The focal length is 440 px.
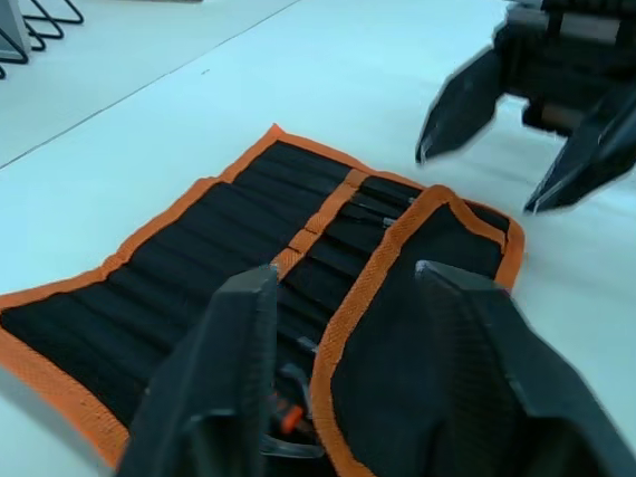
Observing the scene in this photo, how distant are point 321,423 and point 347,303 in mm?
55

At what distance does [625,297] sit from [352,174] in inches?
6.11

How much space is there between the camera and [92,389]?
156mm

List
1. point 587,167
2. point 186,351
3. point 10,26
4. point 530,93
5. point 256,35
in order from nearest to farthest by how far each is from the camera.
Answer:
point 186,351 → point 587,167 → point 530,93 → point 10,26 → point 256,35

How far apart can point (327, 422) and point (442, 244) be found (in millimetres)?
111

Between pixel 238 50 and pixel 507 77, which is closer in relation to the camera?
pixel 507 77

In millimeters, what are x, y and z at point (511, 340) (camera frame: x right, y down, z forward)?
(29, 15, 67)

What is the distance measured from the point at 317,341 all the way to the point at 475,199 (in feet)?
0.475

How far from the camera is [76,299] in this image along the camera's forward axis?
18.7 cm

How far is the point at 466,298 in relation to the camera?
76 millimetres

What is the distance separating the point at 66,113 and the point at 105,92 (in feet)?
0.131

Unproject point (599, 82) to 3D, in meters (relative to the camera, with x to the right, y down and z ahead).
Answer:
(0.112, -0.062, 0.173)

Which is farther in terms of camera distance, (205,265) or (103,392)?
(205,265)

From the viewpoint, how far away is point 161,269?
202 millimetres

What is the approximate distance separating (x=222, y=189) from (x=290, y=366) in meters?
0.117

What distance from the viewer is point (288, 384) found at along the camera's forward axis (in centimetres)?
17.0

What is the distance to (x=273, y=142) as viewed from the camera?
11.34 inches

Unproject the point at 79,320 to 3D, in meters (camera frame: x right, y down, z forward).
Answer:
(-0.098, 0.033, 0.179)

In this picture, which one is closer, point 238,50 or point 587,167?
point 587,167

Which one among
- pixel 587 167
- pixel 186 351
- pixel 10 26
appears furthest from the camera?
pixel 10 26

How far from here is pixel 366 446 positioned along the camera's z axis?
0.152 m

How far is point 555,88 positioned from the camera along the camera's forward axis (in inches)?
7.16

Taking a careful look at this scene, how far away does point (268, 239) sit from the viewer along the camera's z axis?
0.723 ft
